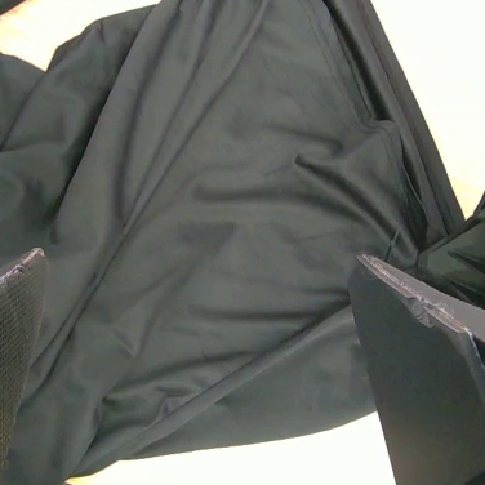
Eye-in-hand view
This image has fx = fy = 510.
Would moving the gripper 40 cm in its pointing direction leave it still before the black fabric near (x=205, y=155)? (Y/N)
N
